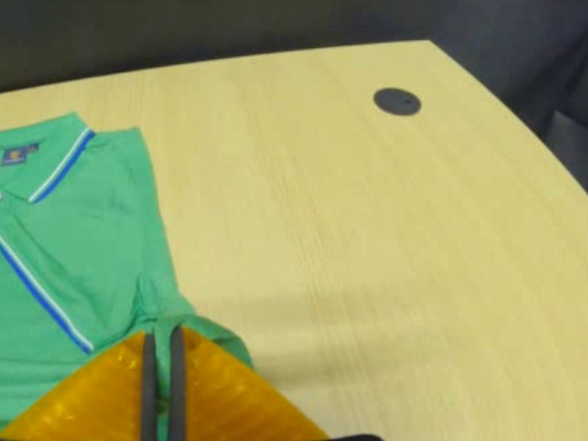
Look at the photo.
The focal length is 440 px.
point (498, 144) depth estimate: 425 millimeters
range point (444, 279) to point (486, 93): 310 millimeters
distance camera to point (6, 258): 282 millimeters
